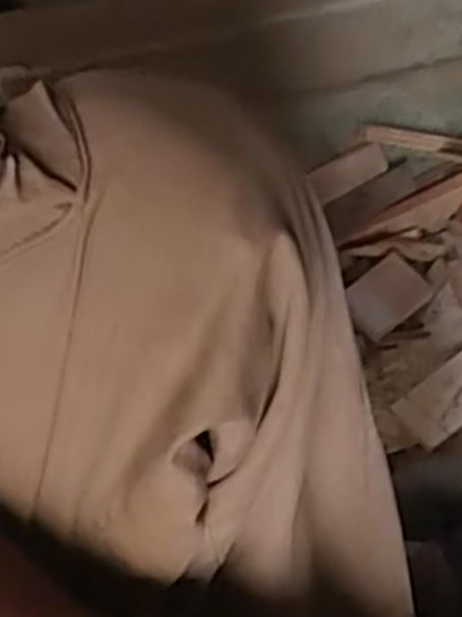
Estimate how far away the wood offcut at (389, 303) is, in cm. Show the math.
Opposite edges: (355, 328), (421, 274)
Physical size ≈ 8.3 cm
Size in pixels = √((421 − 355)² + (328 − 274)²) = 85 px
Focal length ≈ 920 px
Depth = focal length × physical size ÷ size in pixels = 920 × 8.3 ÷ 85 = 89.8 cm
